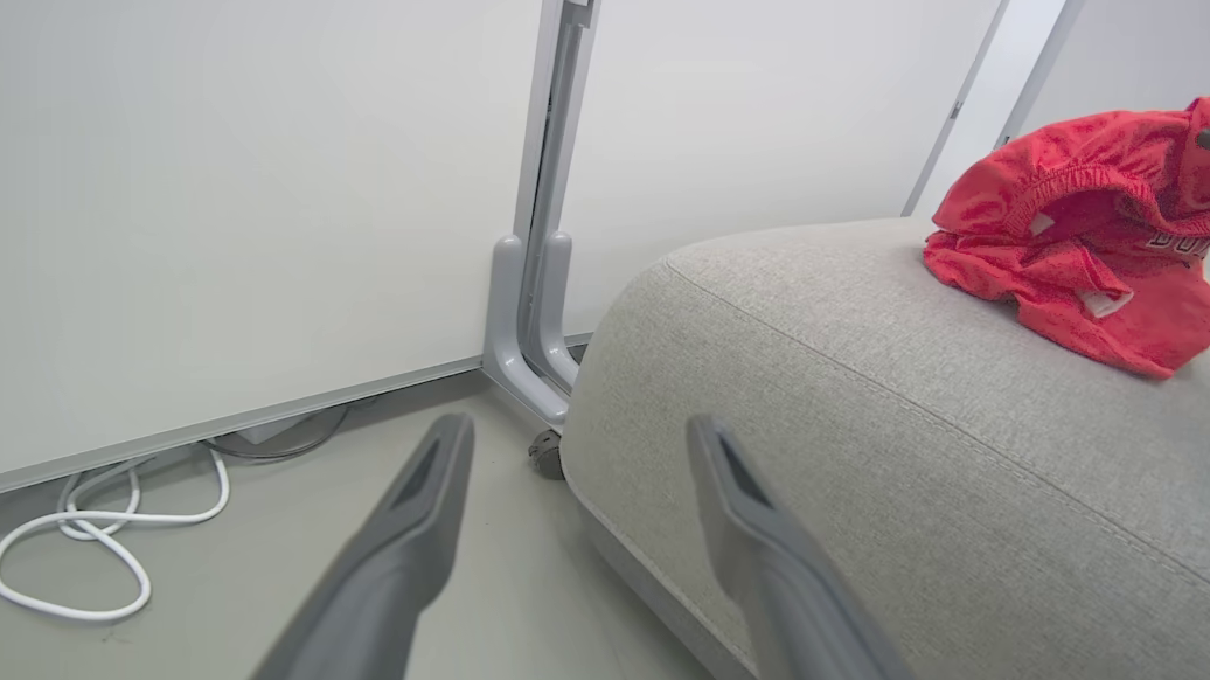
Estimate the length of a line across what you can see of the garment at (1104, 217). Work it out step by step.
True span ≈ 14.9 cm
Endpoints: (1061, 344), (1140, 112)
Apparent span = √((1140 − 1061)² + (344 − 112)²) = 245 px
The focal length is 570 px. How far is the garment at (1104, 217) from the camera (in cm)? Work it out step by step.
Distance from the camera = focal length × true span ÷ apparent span = 570 × 14.9 ÷ 245 = 34.7 cm
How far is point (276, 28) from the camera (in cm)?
42.9
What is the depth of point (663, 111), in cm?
73.2
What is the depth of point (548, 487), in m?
0.684
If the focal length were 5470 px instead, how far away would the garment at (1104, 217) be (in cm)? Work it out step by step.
Distance from the camera = focal length × true span ÷ apparent span = 5470 × 14.9 ÷ 245 = 332.7 cm
